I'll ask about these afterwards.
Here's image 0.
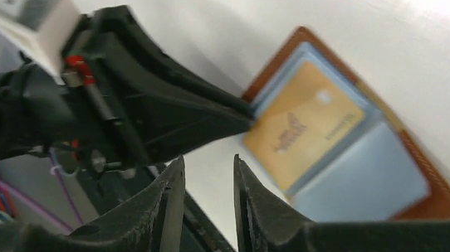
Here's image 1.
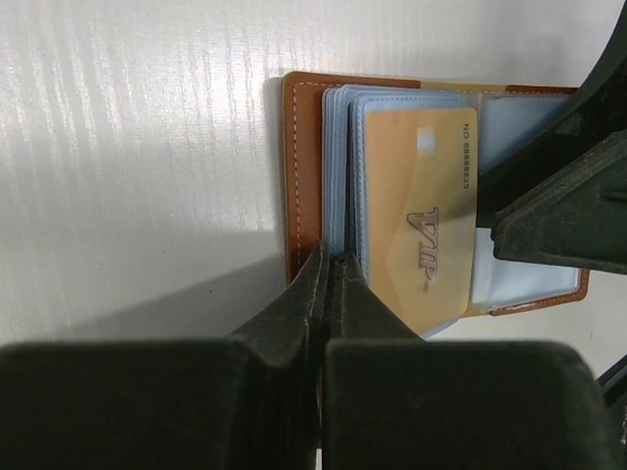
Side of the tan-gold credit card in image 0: right.
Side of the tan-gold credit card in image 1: right.
